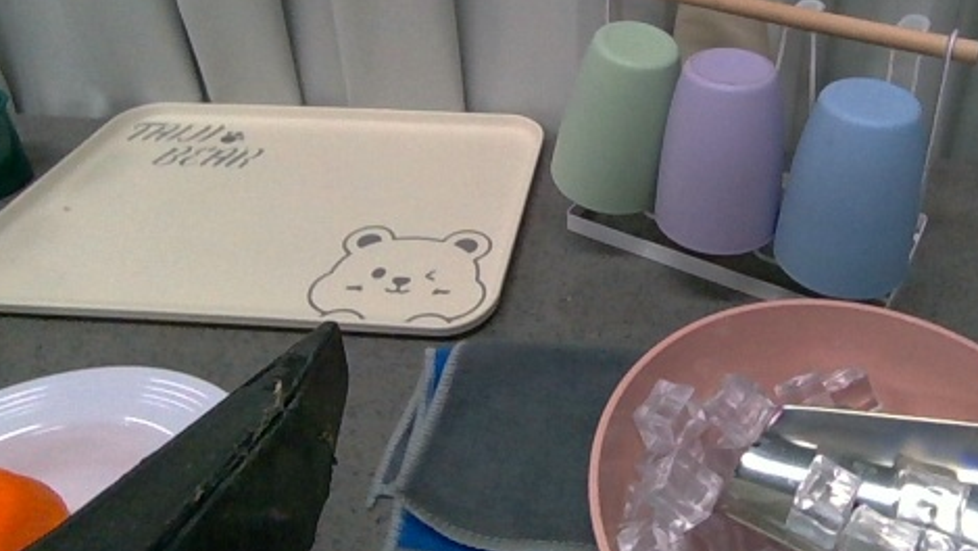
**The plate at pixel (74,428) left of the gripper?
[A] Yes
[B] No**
A

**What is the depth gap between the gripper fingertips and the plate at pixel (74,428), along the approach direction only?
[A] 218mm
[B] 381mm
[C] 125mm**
A

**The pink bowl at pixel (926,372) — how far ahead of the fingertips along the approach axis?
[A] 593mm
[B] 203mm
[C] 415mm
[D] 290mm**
B

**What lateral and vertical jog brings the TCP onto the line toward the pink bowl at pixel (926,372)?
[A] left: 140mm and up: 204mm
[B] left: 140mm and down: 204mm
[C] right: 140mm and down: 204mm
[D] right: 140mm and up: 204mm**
C

